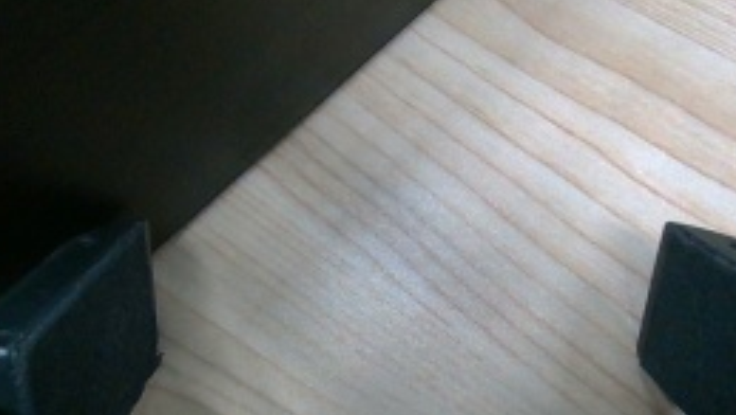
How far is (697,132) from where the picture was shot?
0.13 meters

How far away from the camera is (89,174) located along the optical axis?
79 millimetres

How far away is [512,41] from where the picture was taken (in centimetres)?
13.7

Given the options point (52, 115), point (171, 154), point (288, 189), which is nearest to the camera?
point (52, 115)

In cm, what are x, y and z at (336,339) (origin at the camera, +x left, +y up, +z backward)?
(0.5, -2.2, -10.2)

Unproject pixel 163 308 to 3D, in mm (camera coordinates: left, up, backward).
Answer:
(35, -17, -104)

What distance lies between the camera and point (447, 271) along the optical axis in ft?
0.36

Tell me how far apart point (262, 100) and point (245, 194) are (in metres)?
0.02

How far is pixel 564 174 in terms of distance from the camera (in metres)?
0.12

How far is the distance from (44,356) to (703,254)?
3.04 inches

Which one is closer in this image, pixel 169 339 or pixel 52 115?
pixel 52 115

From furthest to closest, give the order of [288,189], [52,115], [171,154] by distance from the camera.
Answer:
[288,189], [171,154], [52,115]

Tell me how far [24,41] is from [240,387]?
0.06 metres

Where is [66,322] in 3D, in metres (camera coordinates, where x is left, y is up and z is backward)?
(0.031, -0.012, -0.062)

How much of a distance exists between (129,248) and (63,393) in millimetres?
20

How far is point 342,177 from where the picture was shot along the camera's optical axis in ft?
0.39

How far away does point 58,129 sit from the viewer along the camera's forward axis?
0.07 m

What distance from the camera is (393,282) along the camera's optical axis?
107 millimetres

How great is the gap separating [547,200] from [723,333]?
0.05 meters

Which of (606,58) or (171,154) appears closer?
(171,154)

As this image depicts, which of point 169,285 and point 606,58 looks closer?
point 169,285

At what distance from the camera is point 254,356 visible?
0.10 metres

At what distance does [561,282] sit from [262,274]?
5.2 cm
